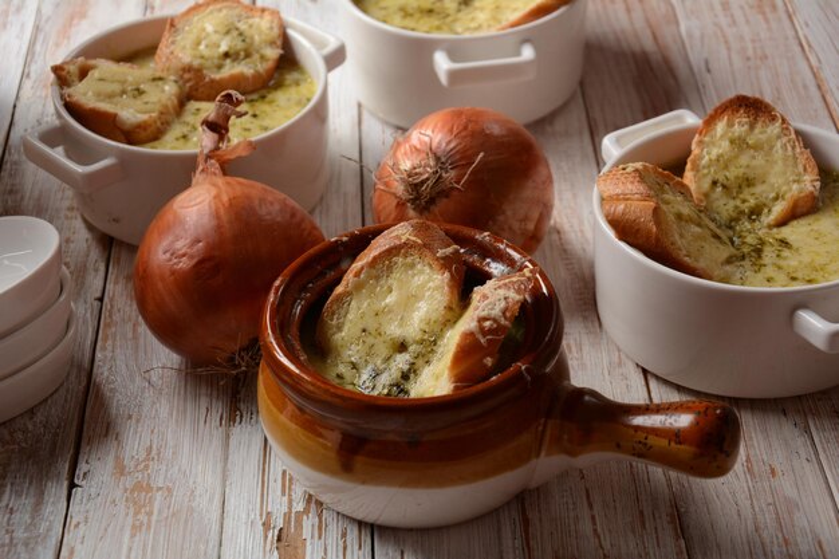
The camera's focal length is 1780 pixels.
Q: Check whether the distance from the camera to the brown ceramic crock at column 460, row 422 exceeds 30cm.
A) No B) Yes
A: B
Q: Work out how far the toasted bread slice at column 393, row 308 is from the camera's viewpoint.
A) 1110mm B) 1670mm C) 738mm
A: C
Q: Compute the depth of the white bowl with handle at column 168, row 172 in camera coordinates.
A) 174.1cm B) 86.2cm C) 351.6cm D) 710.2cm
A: B
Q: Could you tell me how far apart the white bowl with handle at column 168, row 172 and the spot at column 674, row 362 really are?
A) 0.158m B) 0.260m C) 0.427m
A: B
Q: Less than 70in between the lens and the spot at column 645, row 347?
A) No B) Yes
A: B
